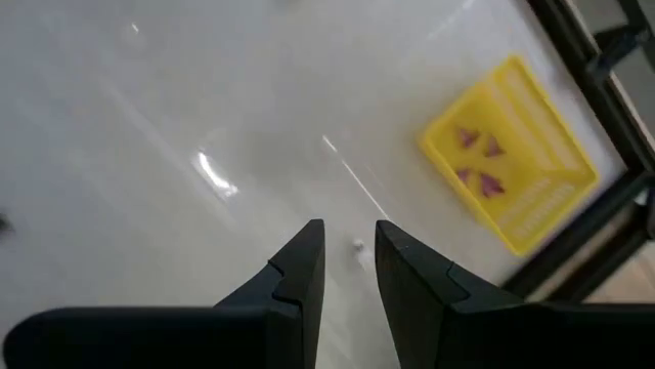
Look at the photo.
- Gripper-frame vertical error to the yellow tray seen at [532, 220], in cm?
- 9.1 centimeters down
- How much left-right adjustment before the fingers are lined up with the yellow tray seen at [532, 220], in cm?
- 19.2 centimeters right
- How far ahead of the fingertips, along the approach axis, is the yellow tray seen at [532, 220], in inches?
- 7.7 inches
